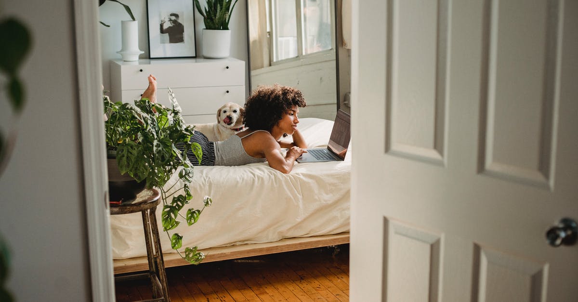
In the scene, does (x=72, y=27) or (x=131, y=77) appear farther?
(x=131, y=77)

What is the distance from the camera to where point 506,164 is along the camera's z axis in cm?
133

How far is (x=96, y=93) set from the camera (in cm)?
132

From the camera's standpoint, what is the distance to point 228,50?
4.84 meters

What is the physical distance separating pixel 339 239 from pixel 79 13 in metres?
1.97

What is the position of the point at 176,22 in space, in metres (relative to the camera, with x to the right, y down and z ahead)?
(-1.00, -1.14, 4.87)

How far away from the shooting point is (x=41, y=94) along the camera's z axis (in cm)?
126

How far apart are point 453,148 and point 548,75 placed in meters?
0.31

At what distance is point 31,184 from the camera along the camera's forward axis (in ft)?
4.22

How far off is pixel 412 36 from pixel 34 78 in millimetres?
971

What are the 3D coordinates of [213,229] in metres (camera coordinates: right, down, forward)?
(-0.37, 0.39, 2.69)

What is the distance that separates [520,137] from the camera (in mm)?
1293

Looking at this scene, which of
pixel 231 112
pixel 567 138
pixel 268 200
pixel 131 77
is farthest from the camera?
pixel 131 77

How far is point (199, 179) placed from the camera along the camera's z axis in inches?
105

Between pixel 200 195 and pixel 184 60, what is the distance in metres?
2.34

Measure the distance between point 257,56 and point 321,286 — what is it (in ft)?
9.00

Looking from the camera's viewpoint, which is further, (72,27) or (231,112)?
(231,112)

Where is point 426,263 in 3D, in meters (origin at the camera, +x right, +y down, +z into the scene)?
(0.39, 0.32, 1.56)

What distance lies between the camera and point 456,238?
146 centimetres

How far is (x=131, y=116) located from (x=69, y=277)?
86 centimetres

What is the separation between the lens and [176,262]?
267 centimetres

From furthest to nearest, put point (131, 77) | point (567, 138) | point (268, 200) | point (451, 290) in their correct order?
point (131, 77), point (268, 200), point (451, 290), point (567, 138)

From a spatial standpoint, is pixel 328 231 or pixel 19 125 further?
pixel 328 231
